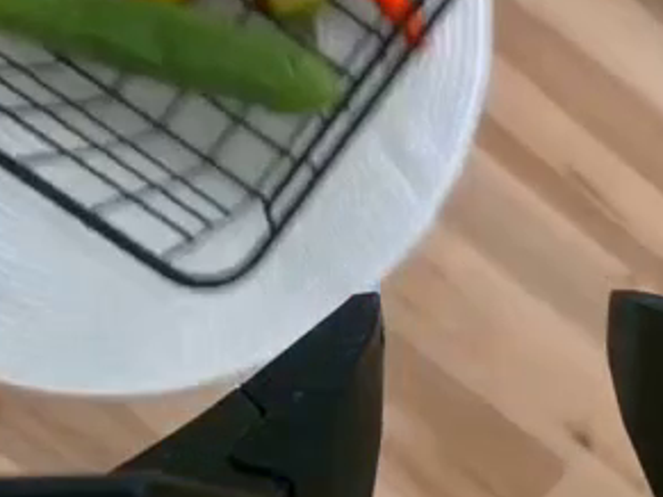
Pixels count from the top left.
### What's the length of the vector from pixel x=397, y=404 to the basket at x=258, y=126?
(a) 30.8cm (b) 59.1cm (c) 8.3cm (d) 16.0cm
d

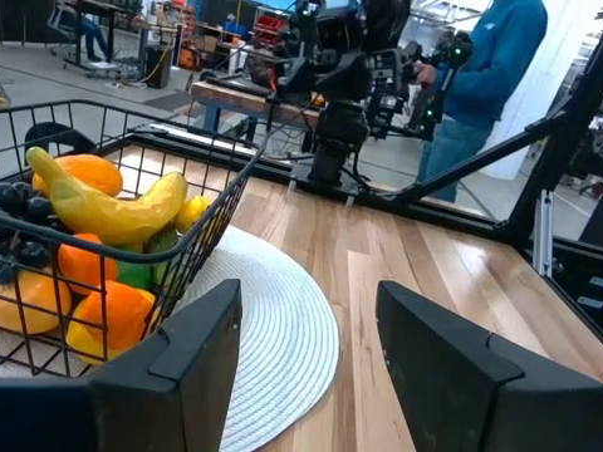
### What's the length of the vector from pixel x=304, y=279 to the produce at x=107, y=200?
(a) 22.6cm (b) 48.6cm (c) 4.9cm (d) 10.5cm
a

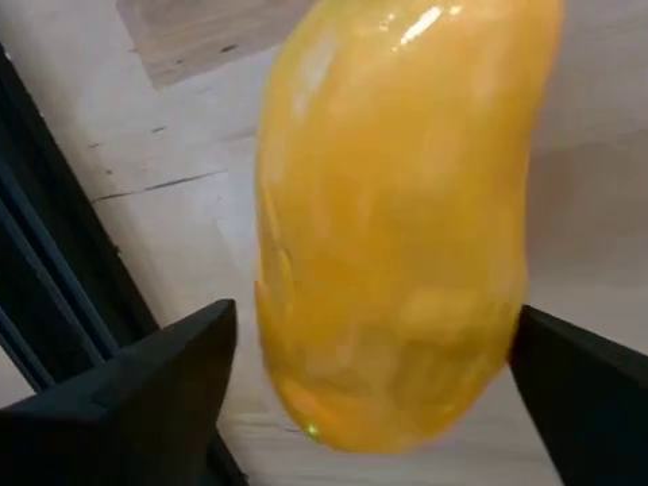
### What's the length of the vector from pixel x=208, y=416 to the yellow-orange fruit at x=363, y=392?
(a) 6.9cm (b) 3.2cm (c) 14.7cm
b

